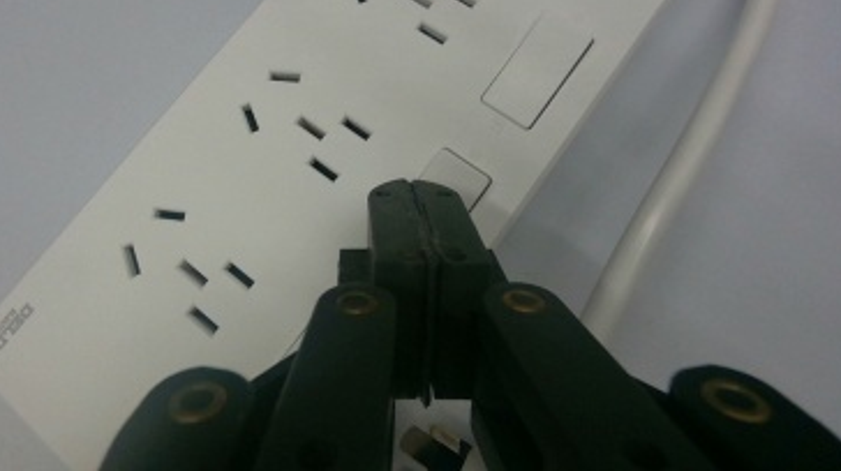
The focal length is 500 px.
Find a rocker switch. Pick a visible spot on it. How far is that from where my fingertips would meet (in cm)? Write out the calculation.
Where the fingertips would meet: pixel (403, 232), depth: about 11.2 cm
Rocker switch: pixel (460, 178), depth: about 11.4 cm
Ahead = object depth - fingertip depth = 11.4 - 11.2 = 0.2 cm
Right of the fingertips: about 1.3 cm
Down from the fingertips: about -1.2 cm
Total distance = sqrt(ahead^2 + right^2 + down^2) = sqrt(0.2^2 + 1.3^2 + (-1.2)^2) = 1.8 cm
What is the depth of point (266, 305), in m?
0.111
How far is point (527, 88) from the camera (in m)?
0.119
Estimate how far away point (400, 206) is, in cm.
8.9
